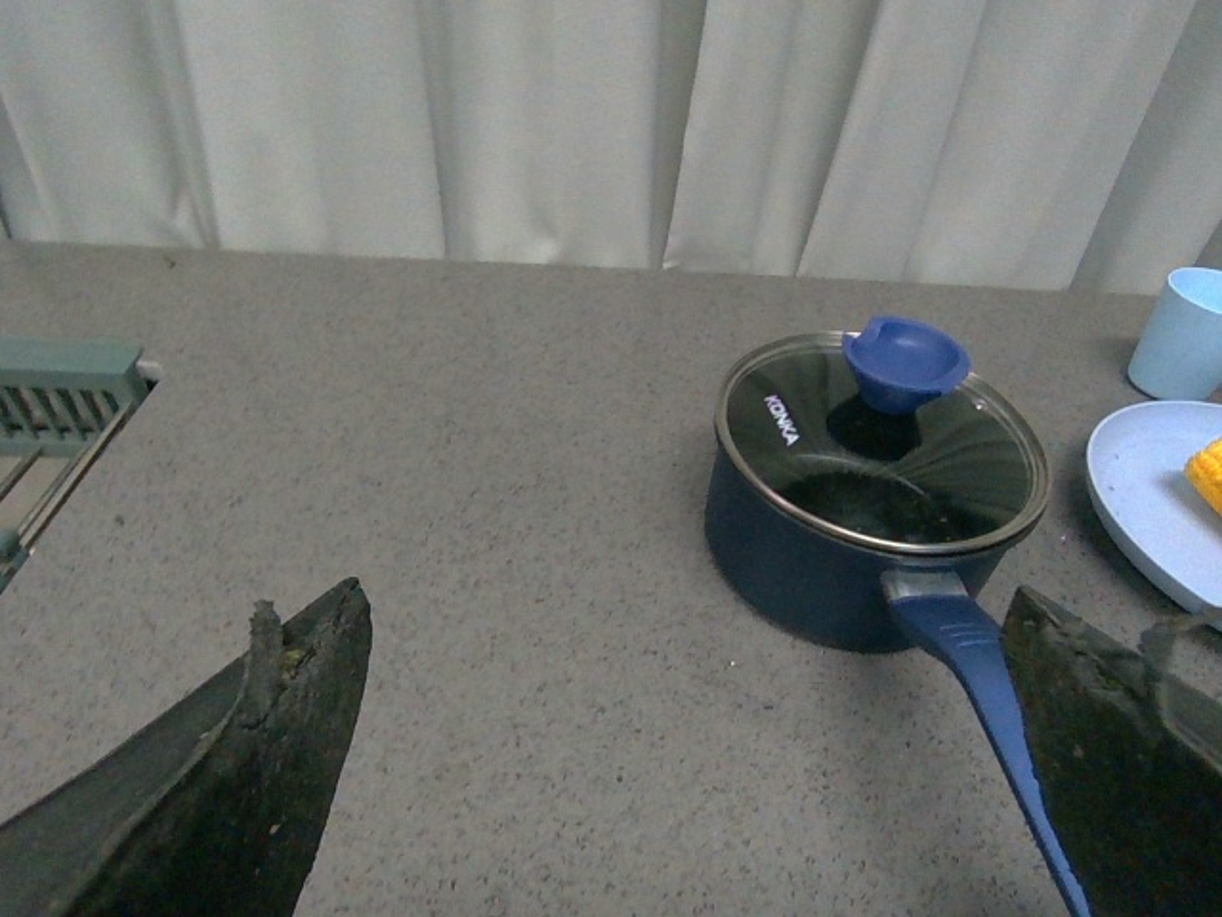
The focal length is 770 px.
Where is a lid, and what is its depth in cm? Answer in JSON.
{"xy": [829, 453], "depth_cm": 36.9}
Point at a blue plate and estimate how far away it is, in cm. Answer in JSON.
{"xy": [1165, 526], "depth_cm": 47.2}
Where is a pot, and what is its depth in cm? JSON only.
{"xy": [881, 428], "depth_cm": 38.3}
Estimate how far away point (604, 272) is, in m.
0.688
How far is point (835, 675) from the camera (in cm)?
38.5
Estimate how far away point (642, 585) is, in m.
0.418
